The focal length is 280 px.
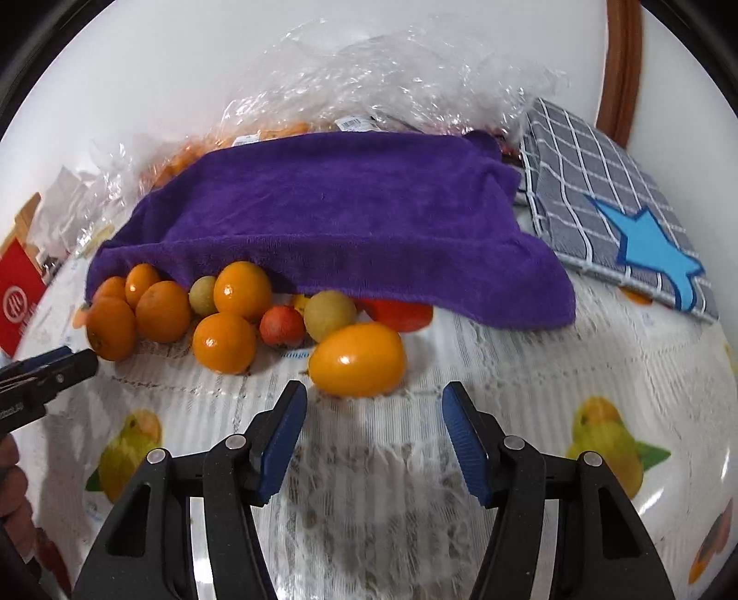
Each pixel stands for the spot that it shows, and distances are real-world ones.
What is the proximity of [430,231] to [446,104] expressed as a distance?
0.225 metres

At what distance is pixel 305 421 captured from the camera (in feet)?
0.386

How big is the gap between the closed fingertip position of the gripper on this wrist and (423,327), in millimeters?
43

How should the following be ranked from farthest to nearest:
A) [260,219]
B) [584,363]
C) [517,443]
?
1. [260,219]
2. [584,363]
3. [517,443]

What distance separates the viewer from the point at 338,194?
0.766 ft

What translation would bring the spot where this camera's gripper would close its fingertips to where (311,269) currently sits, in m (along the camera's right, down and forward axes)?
(-0.036, -0.061, 0.022)

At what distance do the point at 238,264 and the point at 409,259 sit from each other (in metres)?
0.093

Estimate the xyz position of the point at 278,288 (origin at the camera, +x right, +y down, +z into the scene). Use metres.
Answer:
(-0.058, -0.016, 0.164)

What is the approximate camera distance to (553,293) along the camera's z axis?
131mm

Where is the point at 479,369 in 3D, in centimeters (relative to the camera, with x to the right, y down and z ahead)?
(5.1, 2.7, 13.1)

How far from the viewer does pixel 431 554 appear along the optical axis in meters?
0.078

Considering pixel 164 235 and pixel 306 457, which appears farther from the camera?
pixel 164 235

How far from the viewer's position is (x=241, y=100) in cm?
31.3

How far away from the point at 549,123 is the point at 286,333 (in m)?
0.379

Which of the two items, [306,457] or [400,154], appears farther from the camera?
[400,154]

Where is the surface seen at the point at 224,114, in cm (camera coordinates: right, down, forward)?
(-23.8, -31.8, 32.0)

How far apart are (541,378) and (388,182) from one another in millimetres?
212

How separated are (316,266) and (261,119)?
344 mm

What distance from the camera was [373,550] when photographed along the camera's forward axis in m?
0.080

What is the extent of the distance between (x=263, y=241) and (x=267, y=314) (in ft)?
0.134

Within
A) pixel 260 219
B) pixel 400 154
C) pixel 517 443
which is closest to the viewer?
pixel 517 443

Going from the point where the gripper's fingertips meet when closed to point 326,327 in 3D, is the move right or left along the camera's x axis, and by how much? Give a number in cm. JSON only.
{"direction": "left", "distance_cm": 2.3}

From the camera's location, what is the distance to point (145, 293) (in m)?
0.135

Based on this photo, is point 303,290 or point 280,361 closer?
point 280,361

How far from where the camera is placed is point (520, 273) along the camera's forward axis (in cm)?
12.6

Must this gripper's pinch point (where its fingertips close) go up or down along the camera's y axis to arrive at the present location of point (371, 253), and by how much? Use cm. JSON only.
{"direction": "up", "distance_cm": 6.7}

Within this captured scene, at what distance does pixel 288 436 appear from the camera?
8.5 centimetres
